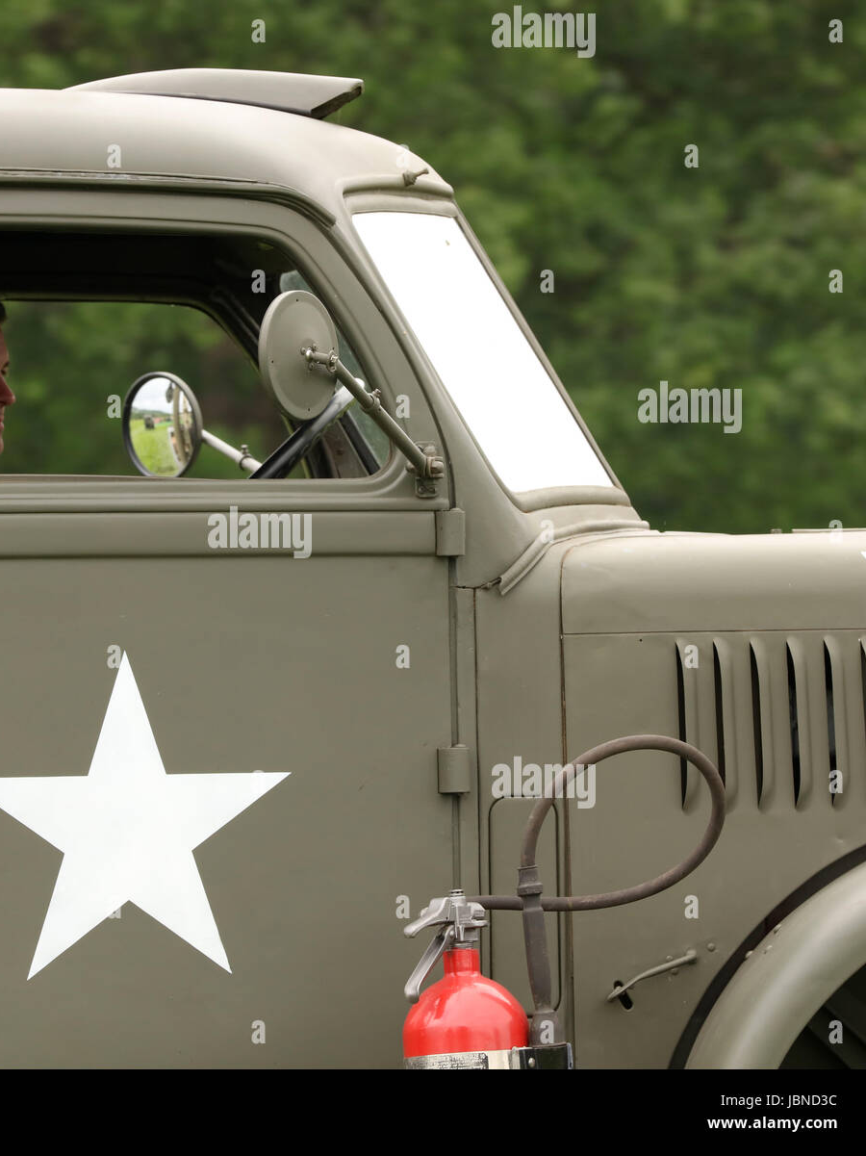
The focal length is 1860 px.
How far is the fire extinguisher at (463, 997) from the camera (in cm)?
325.0
